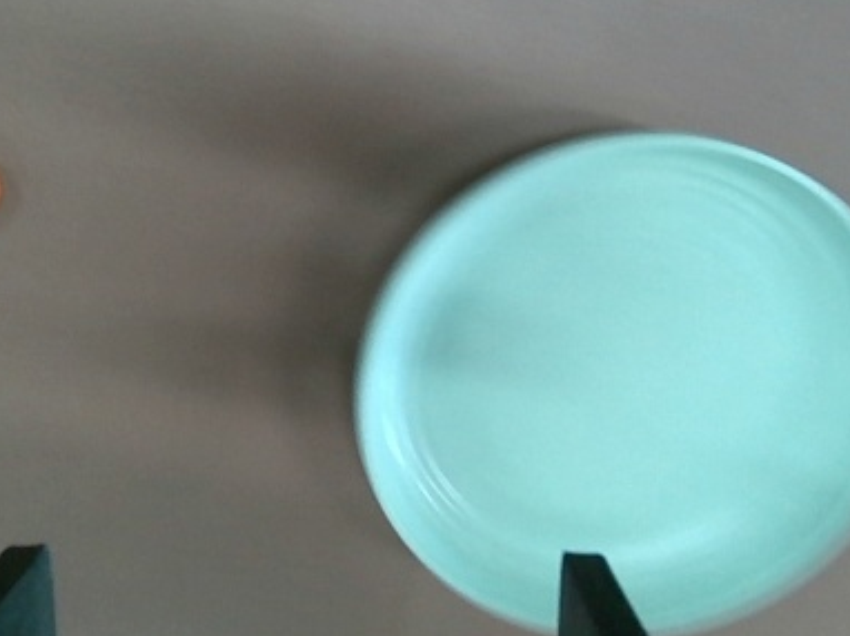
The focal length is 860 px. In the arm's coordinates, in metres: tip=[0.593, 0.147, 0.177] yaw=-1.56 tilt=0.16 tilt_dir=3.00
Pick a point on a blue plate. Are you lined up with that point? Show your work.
Blue plate: pixel (639, 354)
Going straight down, the gripper lands at: (347, 293)
Offset right in the image: about 0.112 m
Offset up in the image: about -0.024 m
Image right, in the arm's axes = (cos(yaw), sin(yaw)) = (cos(-1.56), sin(-1.56)) = (0.011, -1.000)
Image up, in the arm's axes = (-sin(yaw), cos(yaw)) = (1.000, 0.011)
Move = offset right * image right + offset up * image up = 0.112 * (0.011, -1.000) + (-0.024) * (1.000, 0.011) = (-0.023, -0.112) m
Goal = tip + move = (0.593, 0.147) + (-0.023, -0.112) = (0.570, 0.035) m
Distance to move = sqrt((-0.023)^2 + (-0.112)^2) = 0.114 m
Lined up (within 0.02 m)? 0.114 >= 0.02, so no
